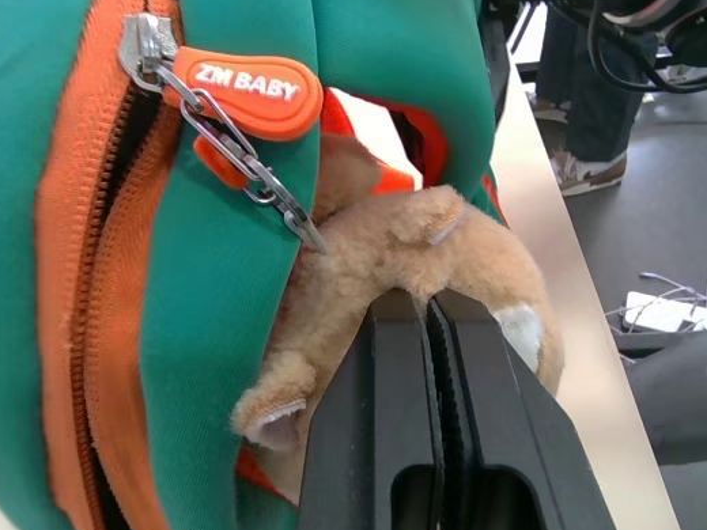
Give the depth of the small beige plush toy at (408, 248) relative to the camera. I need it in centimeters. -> Around 10.1 cm.
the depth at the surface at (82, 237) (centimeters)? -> It's roughly 8.9 cm from the lens.
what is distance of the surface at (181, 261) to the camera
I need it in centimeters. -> It's 8.9 cm away.
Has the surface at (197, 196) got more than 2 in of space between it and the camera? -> yes
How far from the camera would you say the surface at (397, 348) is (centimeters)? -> Estimated at 7.2 cm.
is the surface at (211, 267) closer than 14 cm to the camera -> yes
